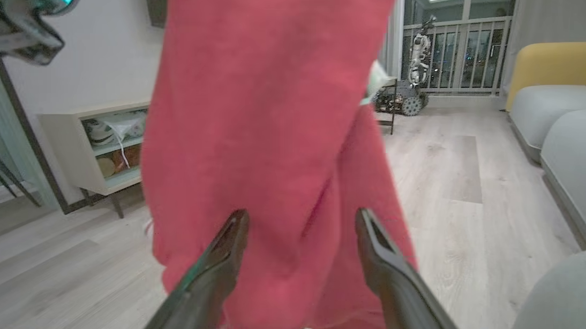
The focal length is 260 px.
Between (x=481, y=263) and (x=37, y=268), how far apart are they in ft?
5.20

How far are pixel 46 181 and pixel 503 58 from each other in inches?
168.20

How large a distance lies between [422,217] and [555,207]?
56.8 centimetres

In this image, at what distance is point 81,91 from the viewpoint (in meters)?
1.44

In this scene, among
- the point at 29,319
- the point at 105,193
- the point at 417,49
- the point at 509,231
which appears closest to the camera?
the point at 29,319

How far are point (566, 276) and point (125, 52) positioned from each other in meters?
2.07

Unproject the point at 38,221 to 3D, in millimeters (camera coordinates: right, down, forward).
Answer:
(-1322, 295, 1378)

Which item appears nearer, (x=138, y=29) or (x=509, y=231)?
(x=509, y=231)

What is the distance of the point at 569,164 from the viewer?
3.322 ft

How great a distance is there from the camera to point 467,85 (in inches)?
131.81

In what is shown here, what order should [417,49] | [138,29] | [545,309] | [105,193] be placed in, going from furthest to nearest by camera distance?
[417,49] → [138,29] → [105,193] → [545,309]

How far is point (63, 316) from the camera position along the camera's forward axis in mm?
767

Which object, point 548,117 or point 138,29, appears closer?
point 548,117

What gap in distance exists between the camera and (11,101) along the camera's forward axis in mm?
1202

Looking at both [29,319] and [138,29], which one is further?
[138,29]

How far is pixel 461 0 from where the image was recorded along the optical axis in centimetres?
319.1

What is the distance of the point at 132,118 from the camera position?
54.97 inches

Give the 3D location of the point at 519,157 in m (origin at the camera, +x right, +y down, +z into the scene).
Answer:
(1.410, -0.047, 1.615)

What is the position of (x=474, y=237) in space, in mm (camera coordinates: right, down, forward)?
(660, 267, 943)

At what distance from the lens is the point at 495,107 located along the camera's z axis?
10.000 ft

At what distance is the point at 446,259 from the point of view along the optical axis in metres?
0.85

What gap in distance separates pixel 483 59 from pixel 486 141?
1851 mm

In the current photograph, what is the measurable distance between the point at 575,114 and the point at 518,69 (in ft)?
4.80
